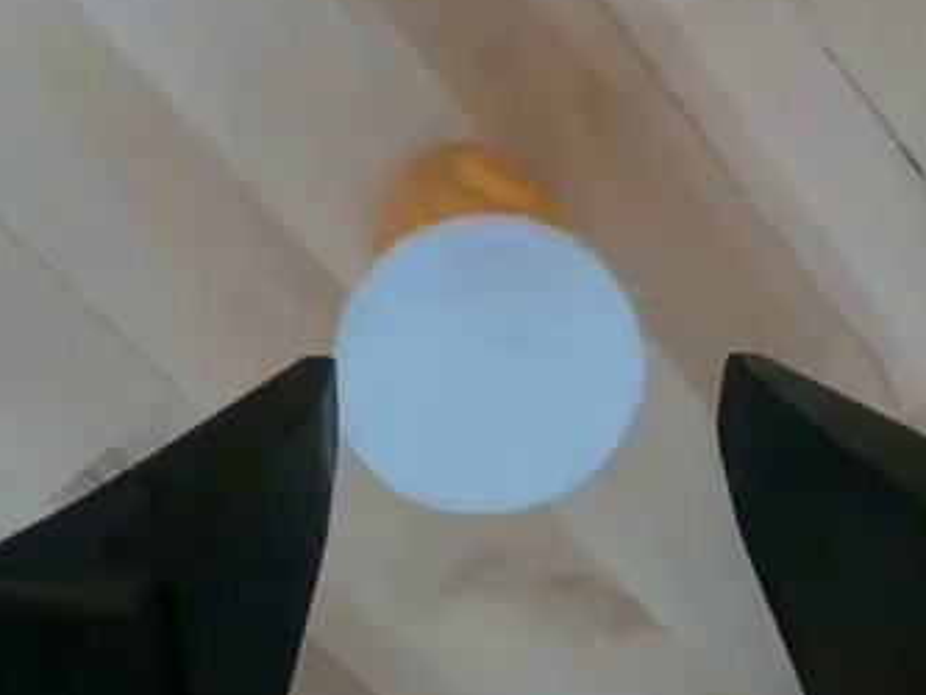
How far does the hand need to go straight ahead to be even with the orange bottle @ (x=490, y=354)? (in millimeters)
8

